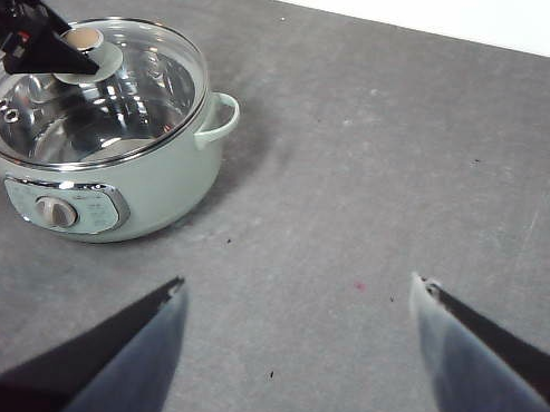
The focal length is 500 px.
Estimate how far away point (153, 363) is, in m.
0.103
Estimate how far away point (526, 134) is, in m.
0.698
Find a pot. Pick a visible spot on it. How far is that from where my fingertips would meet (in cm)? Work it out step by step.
Where the fingertips would meet: pixel (308, 290), depth ~ 13.4 cm
Pot: pixel (167, 196), depth ~ 52.5 cm
Ahead = object depth - fingertip depth = 52.5 - 13.4 = 39.1 cm
Right of the fingertips ~ -14.7 cm
Down from the fingertips ~ -2.3 cm
Total distance = sqrt(ahead**2 + right**2 + down**2) = sqrt(39.1**2 + (-14.7)**2 + (-2.3)**2) = 41.8 cm
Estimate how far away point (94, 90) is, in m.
0.595
